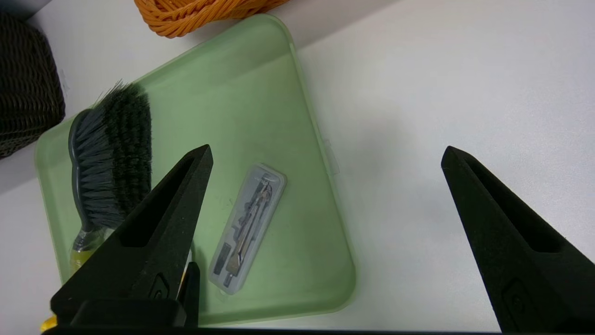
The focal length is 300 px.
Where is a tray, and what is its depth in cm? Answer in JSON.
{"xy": [228, 97], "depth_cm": 29.5}
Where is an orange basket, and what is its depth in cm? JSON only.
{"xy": [172, 16], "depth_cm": 21.0}
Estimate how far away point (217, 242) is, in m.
0.303
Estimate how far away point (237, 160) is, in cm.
29.2
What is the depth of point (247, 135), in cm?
28.8
